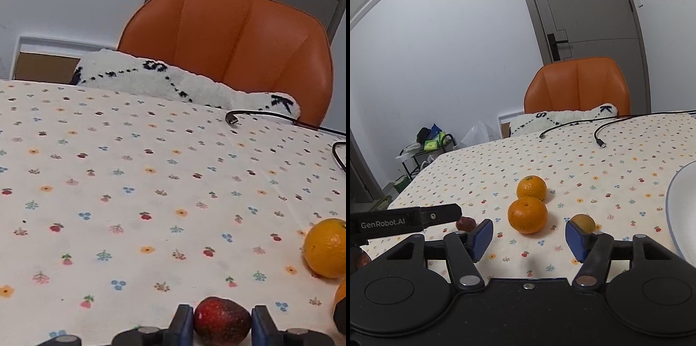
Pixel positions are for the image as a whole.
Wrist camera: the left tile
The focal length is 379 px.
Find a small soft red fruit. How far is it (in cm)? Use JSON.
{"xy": [222, 321], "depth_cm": 14.9}
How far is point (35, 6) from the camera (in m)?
1.202
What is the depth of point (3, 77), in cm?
121.6
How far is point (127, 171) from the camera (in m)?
0.267
